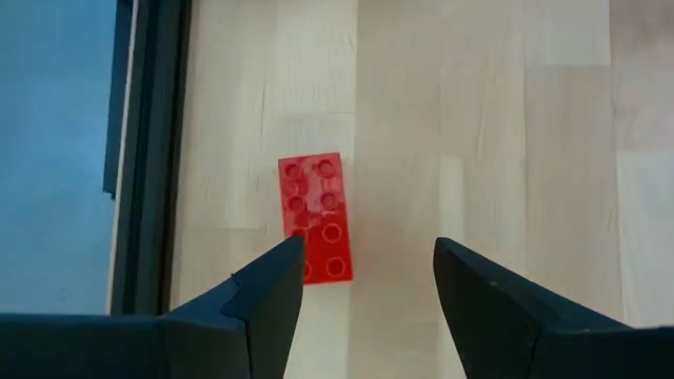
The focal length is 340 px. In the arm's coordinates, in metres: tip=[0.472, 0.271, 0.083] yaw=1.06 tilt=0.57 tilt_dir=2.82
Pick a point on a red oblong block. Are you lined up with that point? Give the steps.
Red oblong block: at (315, 219)
Going straight down, the gripper lands at: (376, 258)
Error right in the image ≈ -0.029 m
Error up in the image ≈ 0.018 m
Image right, in the arm's axes = (cos(yaw), sin(yaw)) = (cos(1.06), sin(1.06)) = (0.489, 0.872)
Image up, in the arm's axes = (-sin(yaw), cos(yaw)) = (-0.872, 0.489)
Move = error right · image right + error up · image up = -0.029 · (0.489, 0.872) + 0.018 · (-0.872, 0.489) = (-0.030, -0.016) m
Goal = tip + move = (0.472, 0.271) + (-0.030, -0.016) = (0.442, 0.255) m
Length of the move = √((-0.030)² + (-0.016)²) = 0.034 m
Lined up (within 0.02 m)? 0.034 ≥ 0.02, so no
